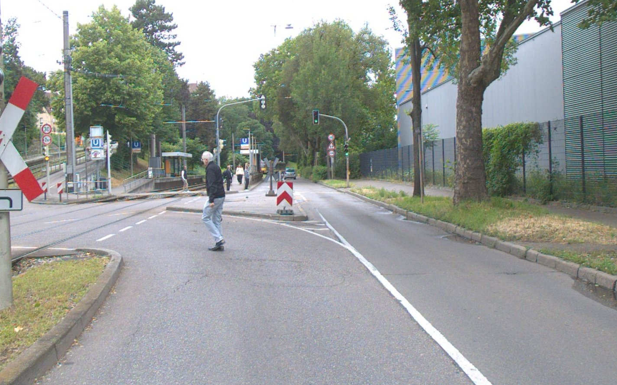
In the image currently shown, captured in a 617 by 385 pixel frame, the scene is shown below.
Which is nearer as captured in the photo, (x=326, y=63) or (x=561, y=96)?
(x=561, y=96)

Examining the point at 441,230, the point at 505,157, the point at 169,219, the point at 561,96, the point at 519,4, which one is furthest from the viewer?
the point at 561,96

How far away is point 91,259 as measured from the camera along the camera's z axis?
10989mm

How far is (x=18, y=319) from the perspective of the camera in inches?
263

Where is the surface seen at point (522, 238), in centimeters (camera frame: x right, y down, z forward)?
(430, 88, 1414)

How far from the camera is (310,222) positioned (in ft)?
66.4

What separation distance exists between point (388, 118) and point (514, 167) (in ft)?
170

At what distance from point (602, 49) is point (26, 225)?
20.9 m

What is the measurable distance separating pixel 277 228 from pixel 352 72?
52.7 metres

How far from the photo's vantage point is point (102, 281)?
849 cm

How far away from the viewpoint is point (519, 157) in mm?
26898

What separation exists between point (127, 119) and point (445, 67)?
1443 inches

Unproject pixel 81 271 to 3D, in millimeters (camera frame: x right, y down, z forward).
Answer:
(-3066, 1019, 9395)

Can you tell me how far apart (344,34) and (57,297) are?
69853 mm

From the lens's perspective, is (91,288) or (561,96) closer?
(91,288)

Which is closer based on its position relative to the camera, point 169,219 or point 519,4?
point 519,4

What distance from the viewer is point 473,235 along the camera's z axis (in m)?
16.4

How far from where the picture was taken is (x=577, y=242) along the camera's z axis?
13.2 m

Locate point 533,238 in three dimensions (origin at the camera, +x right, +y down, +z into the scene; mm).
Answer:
(4463, 873, 14025)

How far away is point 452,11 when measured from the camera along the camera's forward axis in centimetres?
2363

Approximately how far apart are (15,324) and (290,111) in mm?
70573

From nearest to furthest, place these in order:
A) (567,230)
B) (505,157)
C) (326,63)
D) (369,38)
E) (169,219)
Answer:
(567,230) → (169,219) → (505,157) → (326,63) → (369,38)

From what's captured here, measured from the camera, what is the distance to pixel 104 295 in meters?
7.73
